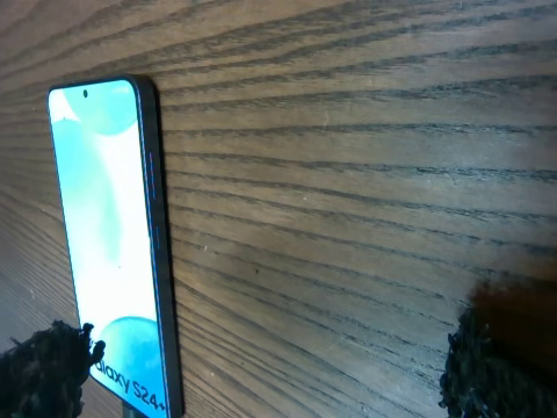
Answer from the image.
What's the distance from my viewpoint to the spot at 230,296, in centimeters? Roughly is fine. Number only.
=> 15
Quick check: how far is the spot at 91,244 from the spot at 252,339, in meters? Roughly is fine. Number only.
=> 0.10
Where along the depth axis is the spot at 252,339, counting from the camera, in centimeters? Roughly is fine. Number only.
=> 15
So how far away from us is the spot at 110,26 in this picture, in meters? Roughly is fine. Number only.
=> 0.15
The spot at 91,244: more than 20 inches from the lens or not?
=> No.
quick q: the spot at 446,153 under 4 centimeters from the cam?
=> No.
